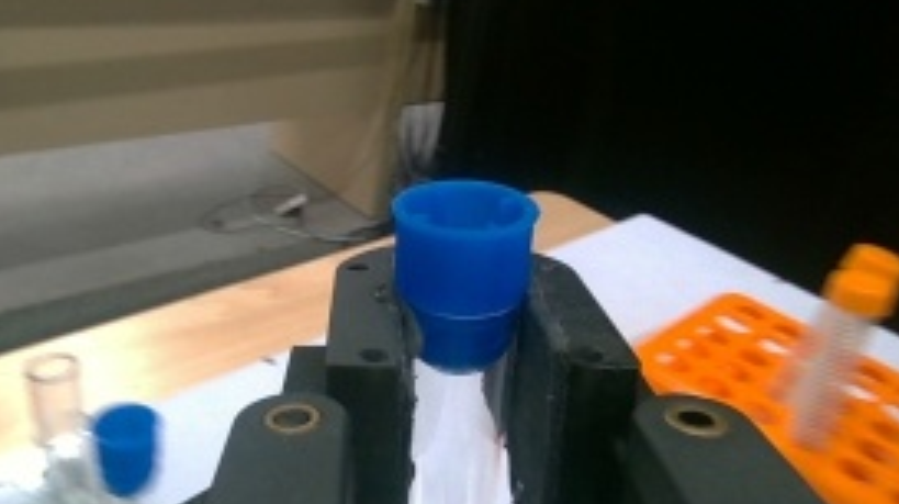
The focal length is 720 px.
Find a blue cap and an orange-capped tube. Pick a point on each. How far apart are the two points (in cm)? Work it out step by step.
Blue cap: pixel (462, 275), depth ~ 8.7 cm
Orange-capped tube: pixel (838, 340), depth ~ 29.2 cm
Gap in the image plane ~ 18.1 cm
Depth gap = 29.2 - 8.7 = 20.5 cm
Total distance = sqrt(gap in the image plane**2 + depth gap**2) = sqrt(18.1**2 + 20.5**2) = 27.3 cm
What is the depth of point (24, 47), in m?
1.324
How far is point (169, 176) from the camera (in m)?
2.171
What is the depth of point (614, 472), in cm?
8.0
